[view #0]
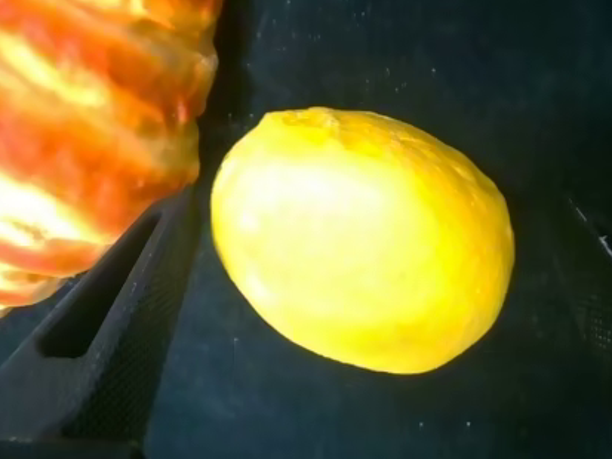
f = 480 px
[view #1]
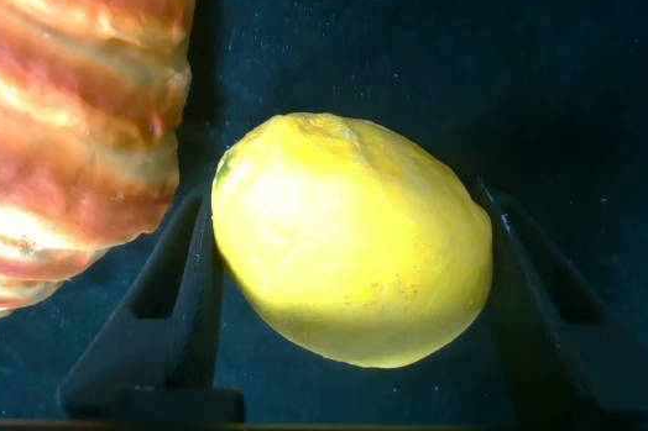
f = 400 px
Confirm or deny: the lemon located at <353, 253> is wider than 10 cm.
Nope
